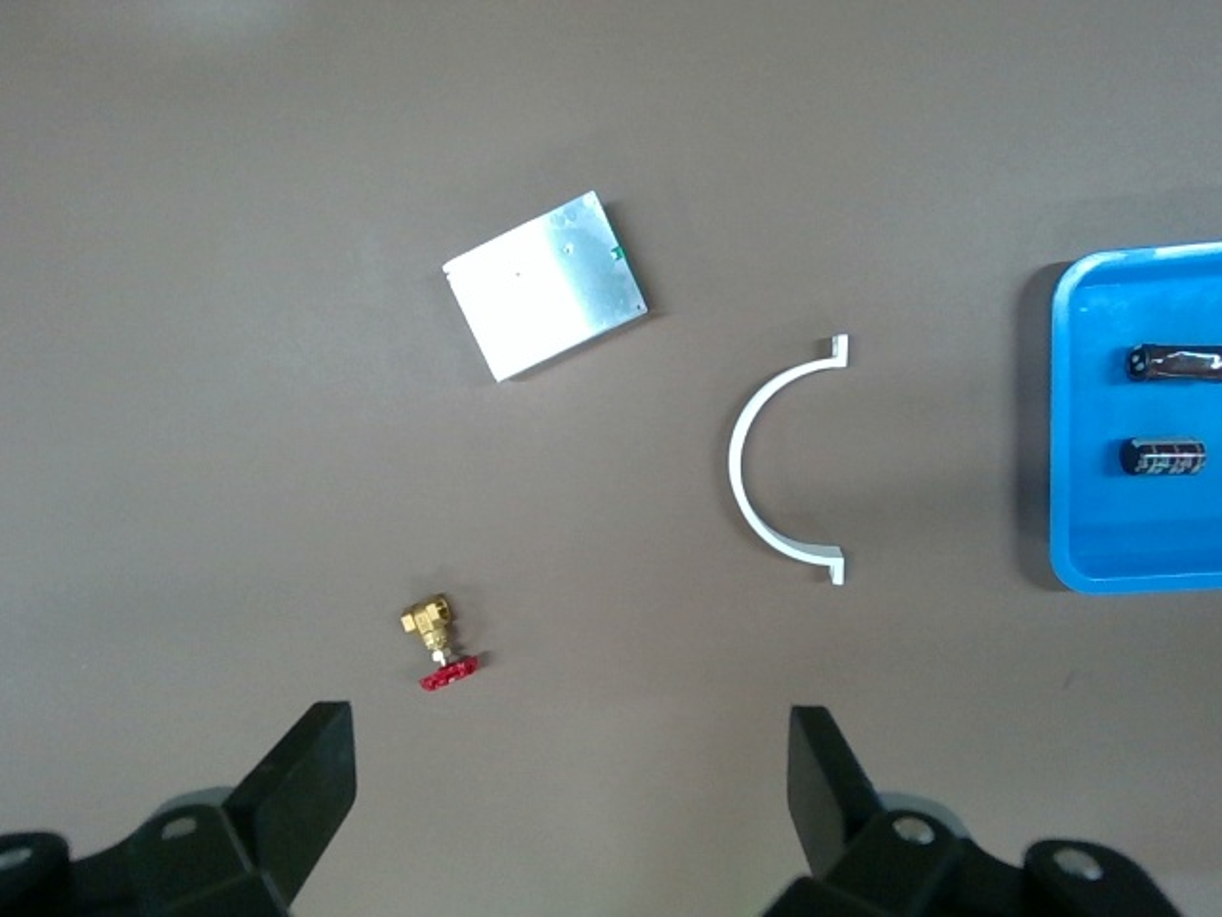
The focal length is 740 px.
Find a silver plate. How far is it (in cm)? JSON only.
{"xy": [548, 285], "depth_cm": 56.4}
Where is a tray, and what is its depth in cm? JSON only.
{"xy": [1127, 533], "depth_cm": 59.7}
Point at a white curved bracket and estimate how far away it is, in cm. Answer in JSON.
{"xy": [825, 554], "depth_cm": 60.0}
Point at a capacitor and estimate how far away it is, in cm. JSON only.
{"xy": [1142, 457], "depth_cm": 55.9}
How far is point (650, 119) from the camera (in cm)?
57.7
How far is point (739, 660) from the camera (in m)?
0.64
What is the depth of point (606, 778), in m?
0.67
